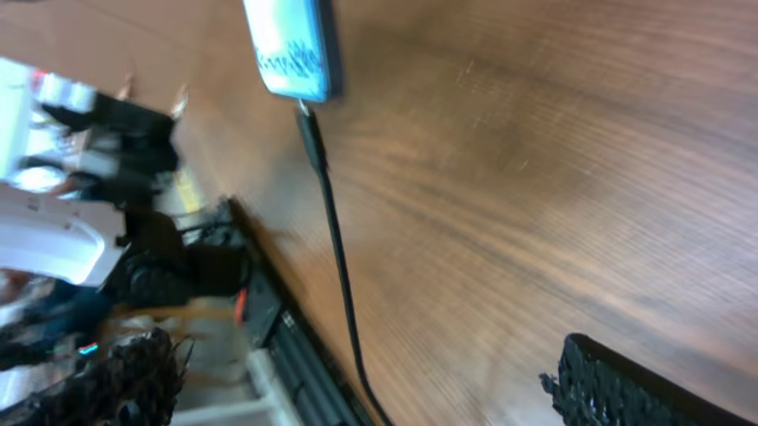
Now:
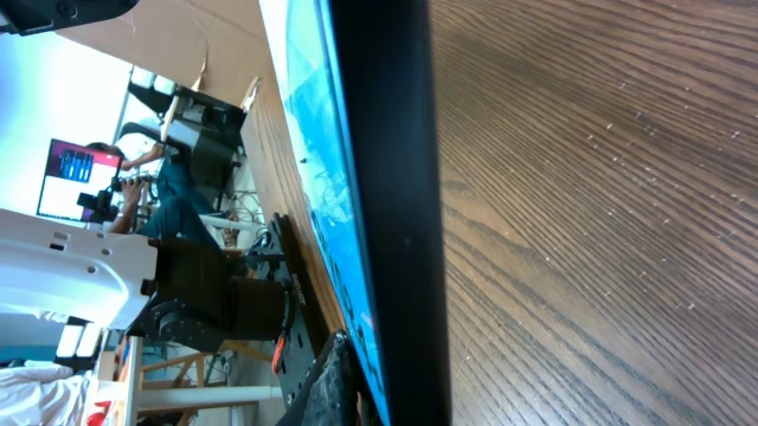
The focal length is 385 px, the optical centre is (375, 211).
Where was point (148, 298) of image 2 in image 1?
[122, 250]
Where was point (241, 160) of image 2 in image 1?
[160, 187]
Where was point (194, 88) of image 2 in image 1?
[120, 95]
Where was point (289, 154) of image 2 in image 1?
[228, 146]
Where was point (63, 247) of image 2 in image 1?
[38, 209]
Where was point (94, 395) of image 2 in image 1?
out of view
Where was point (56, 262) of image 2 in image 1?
[34, 220]
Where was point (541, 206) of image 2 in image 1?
[434, 131]
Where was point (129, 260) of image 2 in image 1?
[100, 219]
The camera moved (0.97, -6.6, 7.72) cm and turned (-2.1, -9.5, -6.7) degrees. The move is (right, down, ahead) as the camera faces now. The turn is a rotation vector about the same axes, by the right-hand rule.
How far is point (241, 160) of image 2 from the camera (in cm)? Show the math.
In image 1: (160, 187)
Lens distortion: small
Without the rotation = (160, 187) rotated by (2.1, 9.5, 6.7) degrees = (241, 155)
Parallax in y = 155 − 160 = -5 px, too small to triangulate
Depth ≈ 354.8 cm
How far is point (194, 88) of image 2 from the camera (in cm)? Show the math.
In image 1: (120, 95)
Lens distortion: small
Without the rotation = (120, 95) rotated by (2.1, 9.5, 6.7) degrees = (215, 67)
Parallax in x = 215 − 194 = 21 px
Pixels from centre = 215 − 375 = -160 px
Depth = (focal length × move right − pixels from centre × move ahead) ÷ parallax = (385 × 0.97 − (-160) × 7.72) ÷ 21 = (373.45 − (-1235.2)) ÷ 21 = 1608.65 ÷ 21 = 76.6 cm
